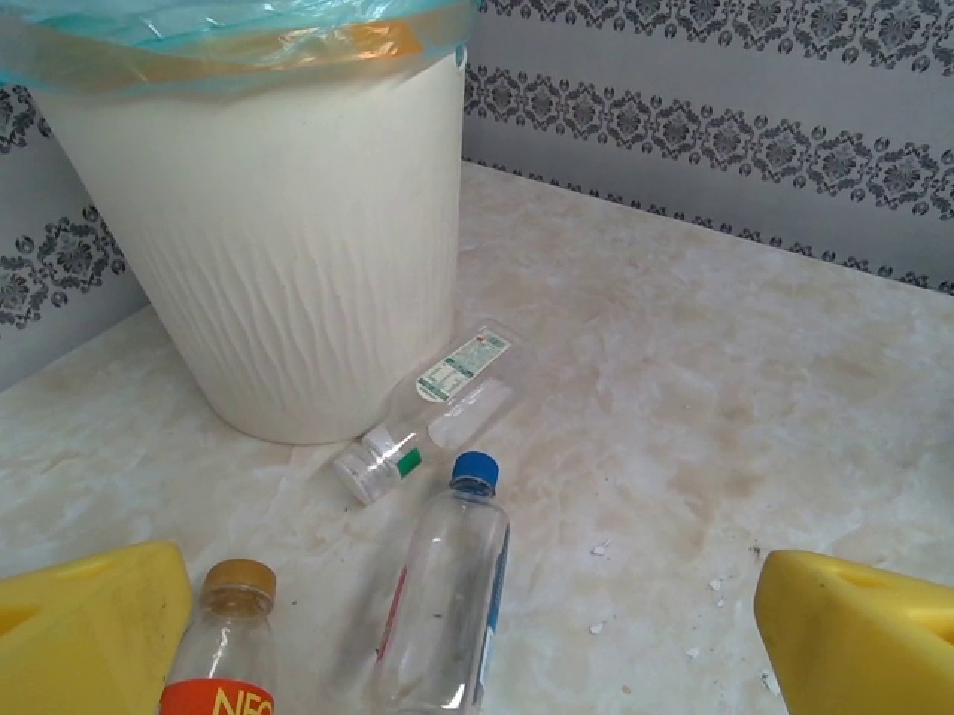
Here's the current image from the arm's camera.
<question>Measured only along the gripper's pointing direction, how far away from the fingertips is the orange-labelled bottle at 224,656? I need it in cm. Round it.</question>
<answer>14cm</answer>
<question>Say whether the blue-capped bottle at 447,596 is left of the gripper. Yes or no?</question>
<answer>yes</answer>
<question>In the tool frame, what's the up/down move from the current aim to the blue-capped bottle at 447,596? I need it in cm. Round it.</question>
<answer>down: 21cm</answer>
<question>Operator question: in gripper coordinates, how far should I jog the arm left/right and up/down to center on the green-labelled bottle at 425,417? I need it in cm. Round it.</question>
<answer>left: 3cm, down: 14cm</answer>
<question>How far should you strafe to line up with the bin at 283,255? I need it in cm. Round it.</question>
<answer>left: 10cm</answer>
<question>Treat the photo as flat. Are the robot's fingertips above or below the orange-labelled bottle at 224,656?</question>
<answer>above</answer>
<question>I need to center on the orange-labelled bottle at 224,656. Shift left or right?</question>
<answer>left</answer>
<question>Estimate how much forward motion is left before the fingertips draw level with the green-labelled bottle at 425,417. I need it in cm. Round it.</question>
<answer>28cm</answer>
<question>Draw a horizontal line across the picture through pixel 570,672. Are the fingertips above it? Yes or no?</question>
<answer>yes</answer>
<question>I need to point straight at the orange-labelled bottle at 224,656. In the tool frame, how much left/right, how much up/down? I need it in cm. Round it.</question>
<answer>left: 13cm, down: 21cm</answer>
